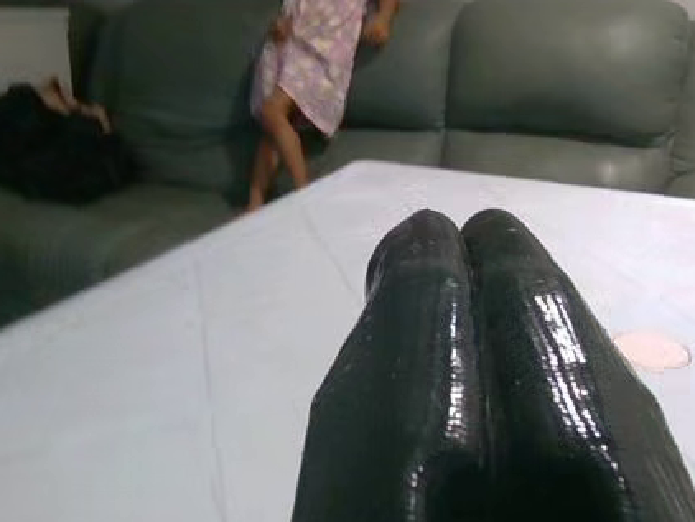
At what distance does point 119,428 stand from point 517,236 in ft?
0.976

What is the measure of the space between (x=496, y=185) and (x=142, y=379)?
0.541m

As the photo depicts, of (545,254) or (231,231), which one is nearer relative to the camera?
(545,254)

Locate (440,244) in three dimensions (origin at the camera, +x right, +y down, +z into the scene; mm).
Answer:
(12, -2, 82)

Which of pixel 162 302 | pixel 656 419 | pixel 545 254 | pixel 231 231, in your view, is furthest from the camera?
pixel 231 231

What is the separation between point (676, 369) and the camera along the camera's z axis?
15.36 inches

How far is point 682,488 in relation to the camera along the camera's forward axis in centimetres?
6.1

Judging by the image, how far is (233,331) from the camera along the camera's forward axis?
0.432 meters

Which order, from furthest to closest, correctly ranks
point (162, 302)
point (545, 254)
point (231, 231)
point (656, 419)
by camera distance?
1. point (231, 231)
2. point (162, 302)
3. point (545, 254)
4. point (656, 419)

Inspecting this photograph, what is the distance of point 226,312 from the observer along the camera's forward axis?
1.504 ft

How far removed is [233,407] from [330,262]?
0.202m

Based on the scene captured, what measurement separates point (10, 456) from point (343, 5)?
1.478 metres

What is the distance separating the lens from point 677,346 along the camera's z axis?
0.414 m

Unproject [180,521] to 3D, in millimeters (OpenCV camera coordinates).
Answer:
(-67, 104, 285)

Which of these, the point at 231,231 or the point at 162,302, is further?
the point at 231,231

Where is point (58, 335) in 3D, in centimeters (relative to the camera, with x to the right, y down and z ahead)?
(-17.5, 4.4, 42.6)

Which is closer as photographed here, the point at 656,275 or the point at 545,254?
the point at 545,254

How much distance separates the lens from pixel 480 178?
0.824m

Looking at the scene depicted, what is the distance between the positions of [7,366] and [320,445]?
1.240 ft

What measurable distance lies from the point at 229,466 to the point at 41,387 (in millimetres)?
126

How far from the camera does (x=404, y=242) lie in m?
0.084

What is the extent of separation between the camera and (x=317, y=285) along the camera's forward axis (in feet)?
1.636

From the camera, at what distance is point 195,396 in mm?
366
